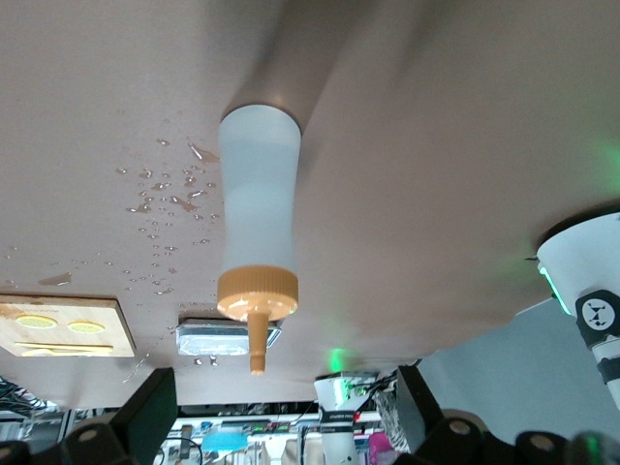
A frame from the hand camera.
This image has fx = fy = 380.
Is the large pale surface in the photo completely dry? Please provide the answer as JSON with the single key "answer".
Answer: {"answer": "no"}
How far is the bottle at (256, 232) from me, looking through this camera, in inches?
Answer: Approximately 9.7in.
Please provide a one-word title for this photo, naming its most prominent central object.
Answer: Bottle
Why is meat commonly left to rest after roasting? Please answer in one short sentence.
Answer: Resting helps the meat retain more of its juices when it is carved.
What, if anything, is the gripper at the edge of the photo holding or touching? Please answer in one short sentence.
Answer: The gripper does not appear to be holding or touching anything.
